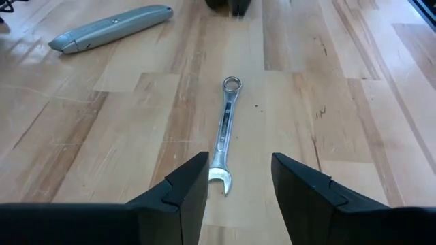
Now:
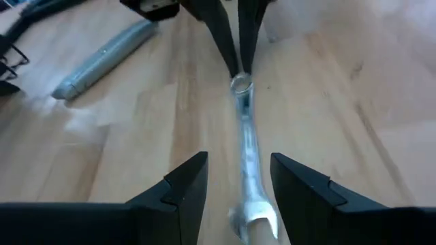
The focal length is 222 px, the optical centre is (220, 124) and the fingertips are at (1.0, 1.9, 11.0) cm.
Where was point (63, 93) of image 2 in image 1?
[62, 46]
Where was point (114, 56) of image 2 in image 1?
[125, 28]
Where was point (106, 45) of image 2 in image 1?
[120, 15]
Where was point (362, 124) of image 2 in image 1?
[314, 151]
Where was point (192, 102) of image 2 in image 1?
[191, 96]
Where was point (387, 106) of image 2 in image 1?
[333, 144]
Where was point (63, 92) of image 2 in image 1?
[63, 45]
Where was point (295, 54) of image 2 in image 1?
[281, 86]
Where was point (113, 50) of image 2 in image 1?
[126, 23]
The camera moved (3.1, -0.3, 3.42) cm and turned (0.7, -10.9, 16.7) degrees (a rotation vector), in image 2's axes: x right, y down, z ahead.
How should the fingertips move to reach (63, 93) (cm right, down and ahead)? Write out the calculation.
Match in image 1: (62, 46)
Lens distortion: small
Without the rotation = (62, 46) rotated by (-0.7, 10.9, -16.7) degrees = (106, 95)
Disparity in x = 106 − 63 = 43 px
Pixels from centre = 106 − 220 = -114 px
Depth = (focal length × move right − pixels from centre × move ahead) ÷ disparity = (222 × 3.1 − (-114) × 3.42) ÷ 43 = (688.2 − (-389.88)) ÷ 43 = 1078.08 ÷ 43 = 25.1 cm
Right of the camera ≈ -18.0 cm
Down from the camera ≈ -3.6 cm
Offset = (right, down, depth) − fingertips = (-18.0, -3.6, 25.1) − (1.0, 1.9, 11.0) = (-19.0, -5.5, 14.1) cm
Between the fingers? no
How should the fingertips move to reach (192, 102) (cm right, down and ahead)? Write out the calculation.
Match in image 1: (191, 96)
Lens distortion: small
Without the rotation = (191, 96) rotated by (-0.7, 10.9, -16.7) degrees = (226, 102)
Disparity in x = 226 − 192 = 34 px
Pixels from centre = 226 − 220 = 6 px
Depth = (focal length × move right − pixels from centre × move ahead) ÷ disparity = (222 × 3.1 − 6 × 3.42) ÷ 34 = (688.2 − 20.52) ÷ 34 = 667.68 ÷ 34 = 19.6 cm
Right of the camera = (x − centre x) × depth ÷ focal length = (192 − 220) × 19.6 ÷ 222 = -2.5 cm
Down from the camera = (y − centre y) × depth ÷ focal length = (102 − 124) × 19.6 ÷ 222 = -1.9 cm
Offset = (right, down, depth) − fingertips = (-2.5, -1.9, 19.6) − (1.0, 1.9, 11.0) = (-3.5, -3.8, 8.6) cm
Between the fingers? no
